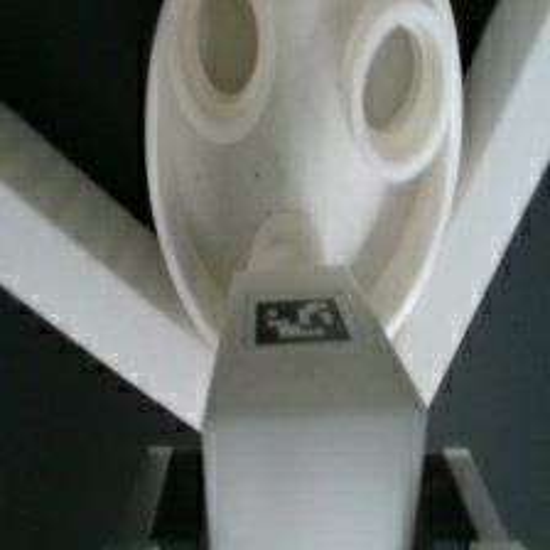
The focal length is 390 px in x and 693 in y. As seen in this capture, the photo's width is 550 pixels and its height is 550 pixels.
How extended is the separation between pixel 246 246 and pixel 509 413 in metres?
0.136

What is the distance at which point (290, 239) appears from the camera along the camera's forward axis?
149 mm

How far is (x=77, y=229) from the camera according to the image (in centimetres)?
13.4

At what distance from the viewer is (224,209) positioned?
0.498ft

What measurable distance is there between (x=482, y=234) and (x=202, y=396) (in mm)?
104

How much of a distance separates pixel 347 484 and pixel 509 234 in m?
0.096

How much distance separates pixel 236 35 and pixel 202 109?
0.075 feet

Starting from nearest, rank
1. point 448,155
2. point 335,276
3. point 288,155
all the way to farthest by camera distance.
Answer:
point 335,276, point 448,155, point 288,155

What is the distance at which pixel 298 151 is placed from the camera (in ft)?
0.485

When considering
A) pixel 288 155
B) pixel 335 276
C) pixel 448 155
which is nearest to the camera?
pixel 335 276

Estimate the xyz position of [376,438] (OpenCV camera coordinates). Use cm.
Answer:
(1.7, 1.7, 6.9)

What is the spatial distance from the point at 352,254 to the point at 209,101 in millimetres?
65

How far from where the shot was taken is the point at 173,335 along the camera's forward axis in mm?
139

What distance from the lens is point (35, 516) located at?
7.42 inches

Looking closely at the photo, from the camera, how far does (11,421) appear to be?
0.576 feet

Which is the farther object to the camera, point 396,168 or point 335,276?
point 396,168

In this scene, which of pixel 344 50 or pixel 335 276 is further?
pixel 344 50

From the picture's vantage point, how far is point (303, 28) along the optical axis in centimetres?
13.8

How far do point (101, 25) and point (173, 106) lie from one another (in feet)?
0.114

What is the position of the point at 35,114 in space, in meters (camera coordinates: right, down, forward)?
(-0.092, -0.033, 0.146)

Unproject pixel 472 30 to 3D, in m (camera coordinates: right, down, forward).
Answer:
(0.072, -0.050, 0.145)

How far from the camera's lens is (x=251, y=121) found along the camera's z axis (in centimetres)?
13.1

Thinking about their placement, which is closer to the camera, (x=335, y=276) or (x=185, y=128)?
(x=335, y=276)
